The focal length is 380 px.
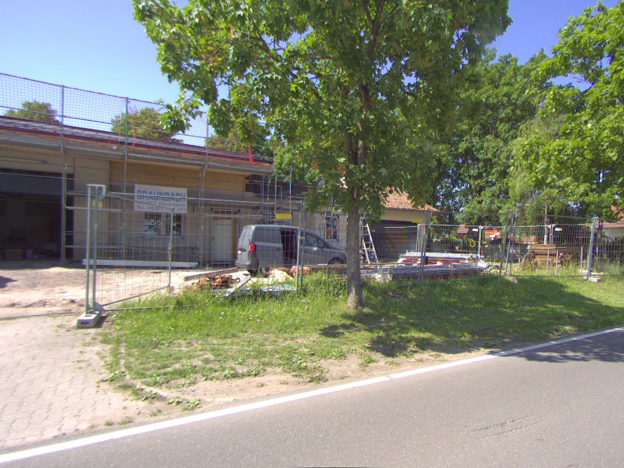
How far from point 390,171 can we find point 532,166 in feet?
31.7

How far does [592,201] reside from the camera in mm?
25092

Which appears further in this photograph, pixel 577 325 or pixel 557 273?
pixel 557 273

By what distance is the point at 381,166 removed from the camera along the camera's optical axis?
6.88 metres

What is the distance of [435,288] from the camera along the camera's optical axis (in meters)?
8.97

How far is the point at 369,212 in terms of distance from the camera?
21.5ft

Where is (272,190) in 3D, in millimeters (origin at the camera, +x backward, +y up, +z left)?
(-21228, 2305, 2153)

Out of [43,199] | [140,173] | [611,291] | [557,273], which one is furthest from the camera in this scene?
[43,199]

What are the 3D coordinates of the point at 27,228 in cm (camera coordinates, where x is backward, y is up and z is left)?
(-2653, 33, 1859)

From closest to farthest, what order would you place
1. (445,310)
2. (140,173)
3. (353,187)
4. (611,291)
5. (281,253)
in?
(353,187), (445,310), (611,291), (281,253), (140,173)

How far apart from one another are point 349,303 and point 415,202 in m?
2.35

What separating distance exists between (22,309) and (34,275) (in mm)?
5062

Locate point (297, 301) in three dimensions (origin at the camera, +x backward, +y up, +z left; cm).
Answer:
(-721, -121, 26)

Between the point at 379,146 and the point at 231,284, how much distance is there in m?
3.61

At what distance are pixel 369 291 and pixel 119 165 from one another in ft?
47.9

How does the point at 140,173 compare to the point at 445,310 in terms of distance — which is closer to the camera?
the point at 445,310

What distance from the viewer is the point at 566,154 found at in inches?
523

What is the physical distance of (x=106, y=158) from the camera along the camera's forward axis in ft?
56.7

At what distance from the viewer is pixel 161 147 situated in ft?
54.8

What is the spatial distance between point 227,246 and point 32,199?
1560 centimetres

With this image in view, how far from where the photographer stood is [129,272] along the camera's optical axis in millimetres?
13540

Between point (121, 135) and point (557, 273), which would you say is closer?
point (557, 273)

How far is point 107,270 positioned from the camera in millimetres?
13565
